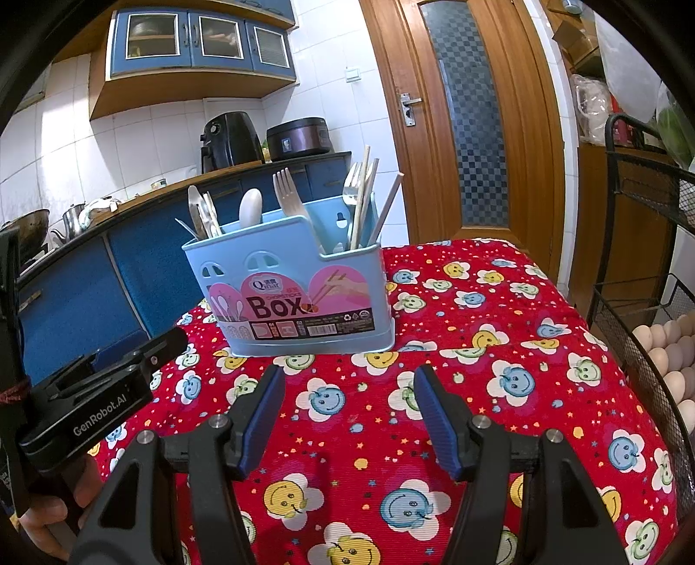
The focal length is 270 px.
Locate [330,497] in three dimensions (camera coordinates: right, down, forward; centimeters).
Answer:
(-1.1, 11.9, 13.0)

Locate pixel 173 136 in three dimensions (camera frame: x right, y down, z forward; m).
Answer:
(-0.829, -0.781, 0.872)

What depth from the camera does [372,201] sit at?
0.217 m

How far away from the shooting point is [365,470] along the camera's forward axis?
0.144m

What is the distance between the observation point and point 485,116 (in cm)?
90.3

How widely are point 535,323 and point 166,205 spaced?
2.549 feet

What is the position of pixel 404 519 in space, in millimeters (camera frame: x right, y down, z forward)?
(31, 120, 109)

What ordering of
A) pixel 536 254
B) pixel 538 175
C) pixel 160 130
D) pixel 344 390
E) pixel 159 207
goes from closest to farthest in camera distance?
pixel 344 390, pixel 159 207, pixel 160 130, pixel 538 175, pixel 536 254

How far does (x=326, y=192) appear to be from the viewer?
47.19 inches

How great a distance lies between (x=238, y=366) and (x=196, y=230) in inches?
6.22

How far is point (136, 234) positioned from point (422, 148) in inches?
48.79

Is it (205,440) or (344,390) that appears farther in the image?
(344,390)

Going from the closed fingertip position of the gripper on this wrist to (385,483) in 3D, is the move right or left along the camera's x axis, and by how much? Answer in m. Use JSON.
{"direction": "right", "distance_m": 0.021}

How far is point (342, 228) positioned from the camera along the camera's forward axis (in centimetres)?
25.2

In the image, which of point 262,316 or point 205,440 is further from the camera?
point 262,316

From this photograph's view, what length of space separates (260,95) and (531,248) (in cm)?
180.0

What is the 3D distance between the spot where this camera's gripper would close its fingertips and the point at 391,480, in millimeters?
76

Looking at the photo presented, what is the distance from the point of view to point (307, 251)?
205 mm

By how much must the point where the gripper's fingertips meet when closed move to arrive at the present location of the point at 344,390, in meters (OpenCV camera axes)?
(-0.005, 0.035, 0.077)

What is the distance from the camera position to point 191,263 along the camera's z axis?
9.19 inches

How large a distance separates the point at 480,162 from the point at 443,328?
3.866 feet

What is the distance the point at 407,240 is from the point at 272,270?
1344 mm

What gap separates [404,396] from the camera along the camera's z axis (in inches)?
7.36

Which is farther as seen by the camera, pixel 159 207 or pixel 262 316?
pixel 159 207

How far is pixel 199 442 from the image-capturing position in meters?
0.061

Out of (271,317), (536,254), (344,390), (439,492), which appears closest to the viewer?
(439,492)

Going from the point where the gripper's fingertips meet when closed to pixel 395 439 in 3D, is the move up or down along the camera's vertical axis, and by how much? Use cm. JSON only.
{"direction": "down", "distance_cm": 5.6}
